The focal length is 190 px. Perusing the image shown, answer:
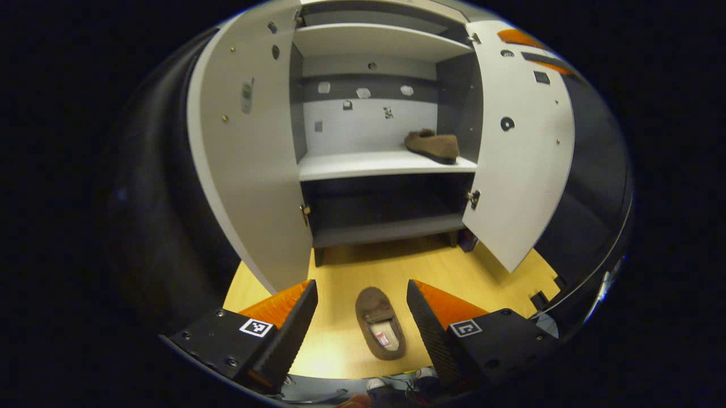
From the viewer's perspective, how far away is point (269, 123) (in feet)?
0.69

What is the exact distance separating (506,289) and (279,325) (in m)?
0.62

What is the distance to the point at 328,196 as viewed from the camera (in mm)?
686

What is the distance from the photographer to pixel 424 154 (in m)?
0.47

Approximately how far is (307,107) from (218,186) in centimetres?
55.1

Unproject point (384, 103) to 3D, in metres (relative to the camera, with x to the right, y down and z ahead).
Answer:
(0.074, -0.413, 0.550)

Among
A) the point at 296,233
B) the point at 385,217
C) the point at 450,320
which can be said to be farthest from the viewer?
the point at 385,217

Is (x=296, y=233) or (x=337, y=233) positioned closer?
(x=296, y=233)

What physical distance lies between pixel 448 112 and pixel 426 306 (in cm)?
64.8

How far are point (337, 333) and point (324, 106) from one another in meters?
0.76

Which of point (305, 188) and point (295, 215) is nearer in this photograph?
point (295, 215)

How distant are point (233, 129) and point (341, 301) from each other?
46.0 centimetres

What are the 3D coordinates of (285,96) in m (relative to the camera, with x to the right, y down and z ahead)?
(-0.148, -0.235, 0.260)

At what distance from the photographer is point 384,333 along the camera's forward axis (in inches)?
11.80

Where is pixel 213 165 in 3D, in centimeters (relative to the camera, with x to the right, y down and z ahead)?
(-12.0, -3.7, 10.5)

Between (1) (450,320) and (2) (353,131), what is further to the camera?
(2) (353,131)

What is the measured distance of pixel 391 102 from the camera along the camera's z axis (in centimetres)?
55.0

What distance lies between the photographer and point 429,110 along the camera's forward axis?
576 mm

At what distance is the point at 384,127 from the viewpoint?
23.75 inches

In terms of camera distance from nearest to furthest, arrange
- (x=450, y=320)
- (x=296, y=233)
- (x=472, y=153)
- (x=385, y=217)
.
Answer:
1. (x=450, y=320)
2. (x=296, y=233)
3. (x=472, y=153)
4. (x=385, y=217)

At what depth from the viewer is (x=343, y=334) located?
0.31 meters

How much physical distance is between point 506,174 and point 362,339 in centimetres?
53.4

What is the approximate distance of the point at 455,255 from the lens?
544 millimetres
